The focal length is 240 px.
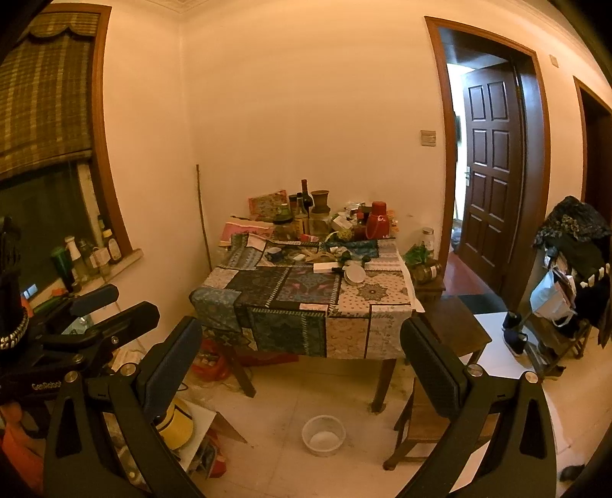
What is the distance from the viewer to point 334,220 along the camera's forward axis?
111.6 cm

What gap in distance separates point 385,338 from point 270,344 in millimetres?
389

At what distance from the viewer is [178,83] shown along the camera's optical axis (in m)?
1.035

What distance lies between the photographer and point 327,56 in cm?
90.2

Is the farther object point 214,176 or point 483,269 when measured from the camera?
point 483,269

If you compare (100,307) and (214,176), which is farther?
(214,176)

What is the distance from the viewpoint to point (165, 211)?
3.757 ft

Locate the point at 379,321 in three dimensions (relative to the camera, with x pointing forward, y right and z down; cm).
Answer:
(62.6, 22.8, 19.4)

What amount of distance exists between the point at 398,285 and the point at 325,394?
75.2 cm

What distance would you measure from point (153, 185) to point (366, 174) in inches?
44.93

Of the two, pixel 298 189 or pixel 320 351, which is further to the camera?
pixel 298 189

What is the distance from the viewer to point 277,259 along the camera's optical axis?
973 millimetres

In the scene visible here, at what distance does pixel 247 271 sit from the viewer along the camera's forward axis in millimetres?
915

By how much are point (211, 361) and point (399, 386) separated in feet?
3.462

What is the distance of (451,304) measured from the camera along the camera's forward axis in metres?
0.944

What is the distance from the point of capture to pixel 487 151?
137.4cm

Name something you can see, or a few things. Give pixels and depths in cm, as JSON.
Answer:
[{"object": "yellow cap", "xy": [176, 425], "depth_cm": 49.7}]

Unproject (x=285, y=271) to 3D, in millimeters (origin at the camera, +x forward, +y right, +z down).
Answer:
(890, -51, 67)
